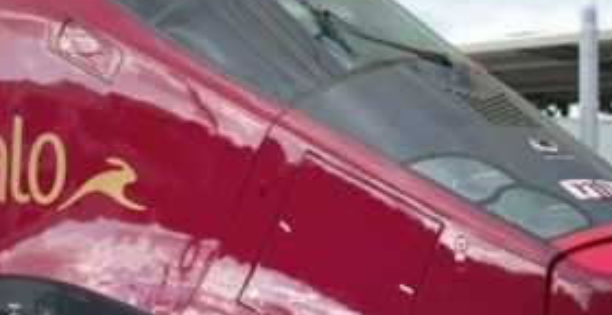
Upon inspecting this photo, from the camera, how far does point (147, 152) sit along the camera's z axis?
9988 mm

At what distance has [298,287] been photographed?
9.05m

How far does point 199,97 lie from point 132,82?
22.5 inches

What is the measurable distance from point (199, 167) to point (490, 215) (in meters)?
1.80

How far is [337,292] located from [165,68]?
1.87 metres

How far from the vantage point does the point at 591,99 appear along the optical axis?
2247cm

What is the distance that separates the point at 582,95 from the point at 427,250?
14450mm

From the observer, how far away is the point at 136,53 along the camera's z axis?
10.2 metres

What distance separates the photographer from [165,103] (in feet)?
32.6

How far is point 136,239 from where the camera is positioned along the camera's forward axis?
391 inches

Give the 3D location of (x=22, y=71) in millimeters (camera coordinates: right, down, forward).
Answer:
(-1751, -534, 10980)

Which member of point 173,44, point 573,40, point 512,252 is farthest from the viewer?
point 573,40

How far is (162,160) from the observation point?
32.4ft

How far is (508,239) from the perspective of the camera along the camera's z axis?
28.0ft

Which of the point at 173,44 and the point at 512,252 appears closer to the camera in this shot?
the point at 512,252

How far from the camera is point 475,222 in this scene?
28.3ft

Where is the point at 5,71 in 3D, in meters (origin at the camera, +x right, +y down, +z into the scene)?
(-1.88, -0.54, 11.13)

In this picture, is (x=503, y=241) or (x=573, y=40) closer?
(x=503, y=241)

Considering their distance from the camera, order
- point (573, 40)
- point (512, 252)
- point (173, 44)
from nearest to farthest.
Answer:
point (512, 252)
point (173, 44)
point (573, 40)

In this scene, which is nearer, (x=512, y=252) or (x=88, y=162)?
(x=512, y=252)

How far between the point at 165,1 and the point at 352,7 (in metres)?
1.12

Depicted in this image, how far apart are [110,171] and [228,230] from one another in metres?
1.07

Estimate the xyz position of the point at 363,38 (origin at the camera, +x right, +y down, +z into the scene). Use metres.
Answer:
(0.33, -0.68, 10.17)
